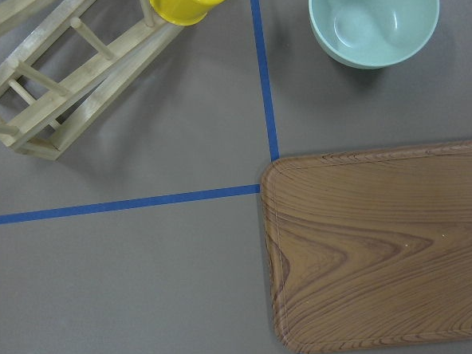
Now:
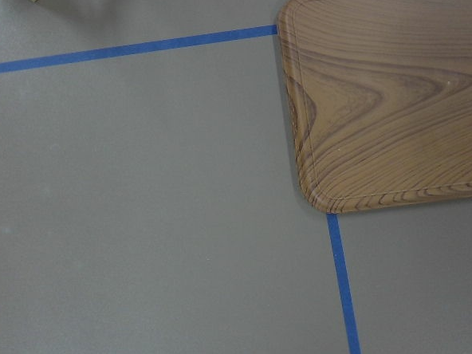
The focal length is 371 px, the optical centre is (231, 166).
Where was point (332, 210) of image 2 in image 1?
[300, 352]
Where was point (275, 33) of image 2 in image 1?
[258, 191]
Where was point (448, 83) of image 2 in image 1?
[406, 245]
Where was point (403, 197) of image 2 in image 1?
[361, 344]
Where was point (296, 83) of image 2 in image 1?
[273, 242]
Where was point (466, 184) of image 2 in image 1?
[416, 336]
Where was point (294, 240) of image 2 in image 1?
out of view
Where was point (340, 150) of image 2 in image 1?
[308, 302]
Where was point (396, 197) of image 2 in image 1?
[355, 344]
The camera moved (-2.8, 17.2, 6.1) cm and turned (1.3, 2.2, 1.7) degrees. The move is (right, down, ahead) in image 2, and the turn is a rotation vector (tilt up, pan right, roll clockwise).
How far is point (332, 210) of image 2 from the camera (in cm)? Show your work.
Same point in image 1: (300, 352)
Lens distortion: small
With the camera's turn undone = (300, 352) rotated by (-1.3, -2.2, -1.7) degrees = (292, 359)
Disparity in y = 359 - 210 = 149 px
Pixels from centre = 359 - 166 = 193 px
Depth = (focal length * move down - pixels from centre * move ahead) / disparity = (371 * 17.2 - 193 * 6.1) / 149 = (6381.2 - 1177.3) / 149 = 5203.9 / 149 = 34.9 cm
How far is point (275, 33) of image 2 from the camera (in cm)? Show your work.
Same point in image 1: (258, 191)
Lens distortion: small
With the camera's turn undone = (258, 191) rotated by (-1.3, -2.2, -1.7) degrees = (245, 199)
Disparity in y = 199 - 33 = 166 px
Pixels from centre = 199 - 166 = 33 px
Depth = (focal length * move down - pixels from centre * move ahead) / disparity = (371 * 17.2 - 33 * 6.1) / 166 = (6381.2 - 201.3) / 166 = 6179.9 / 166 = 37.2 cm
